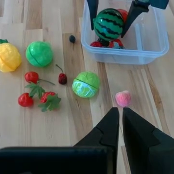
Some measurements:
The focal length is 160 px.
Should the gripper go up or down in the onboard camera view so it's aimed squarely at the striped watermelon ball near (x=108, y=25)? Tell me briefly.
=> Up, toward the striped watermelon ball near (x=108, y=25).
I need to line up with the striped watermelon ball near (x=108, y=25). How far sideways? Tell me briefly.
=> About 1.1cm left, I think.
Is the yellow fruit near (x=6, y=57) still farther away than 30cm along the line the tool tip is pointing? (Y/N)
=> N
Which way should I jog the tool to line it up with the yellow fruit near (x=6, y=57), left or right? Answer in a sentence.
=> For the yellow fruit near (x=6, y=57), it's left.
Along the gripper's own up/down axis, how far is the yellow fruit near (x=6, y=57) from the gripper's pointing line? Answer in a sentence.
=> Move 1.2cm up.
